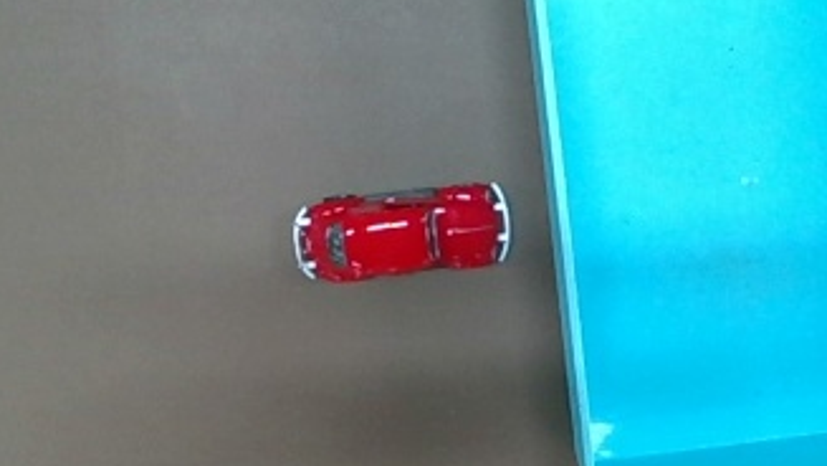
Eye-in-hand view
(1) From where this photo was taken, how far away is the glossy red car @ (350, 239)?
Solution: 502 mm
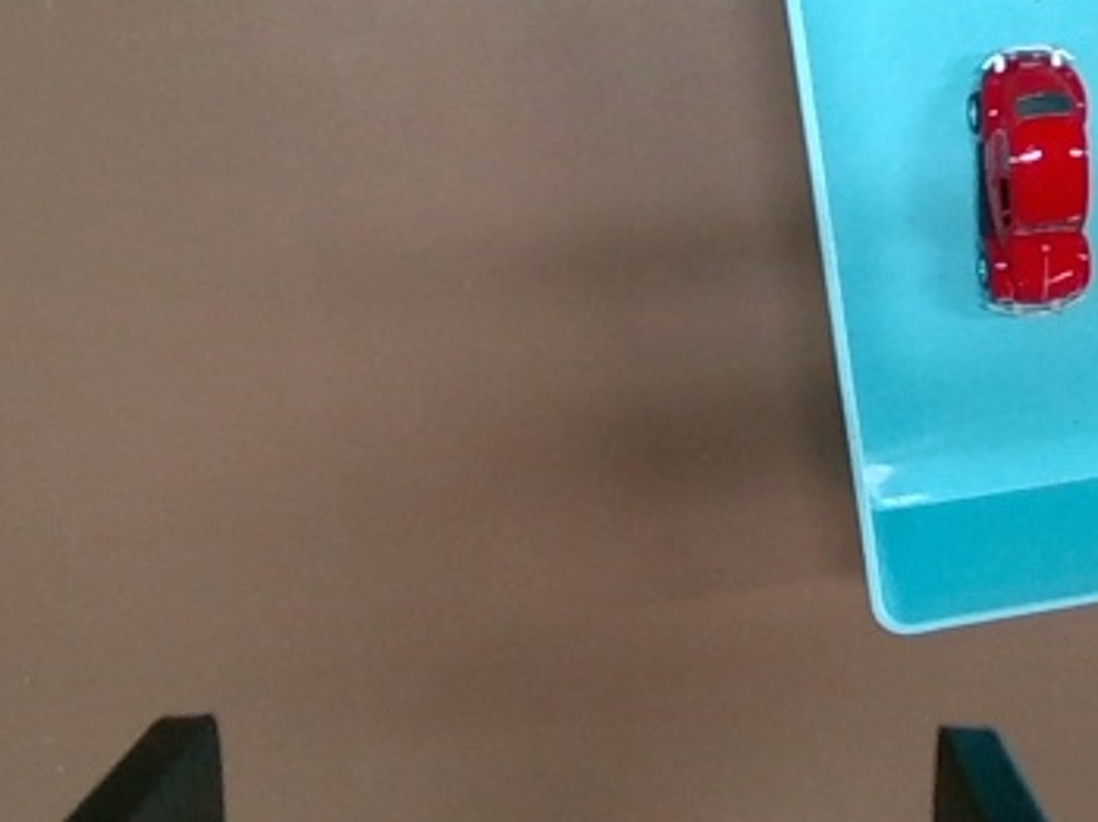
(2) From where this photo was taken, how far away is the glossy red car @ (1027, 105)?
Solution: 497 mm
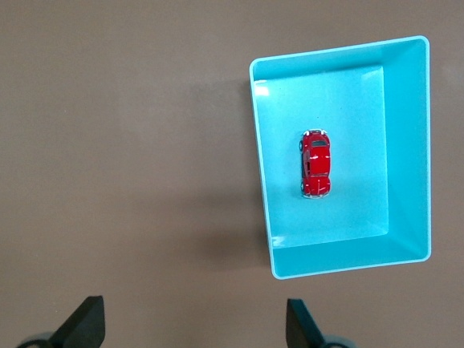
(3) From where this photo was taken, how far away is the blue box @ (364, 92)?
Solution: 512 mm
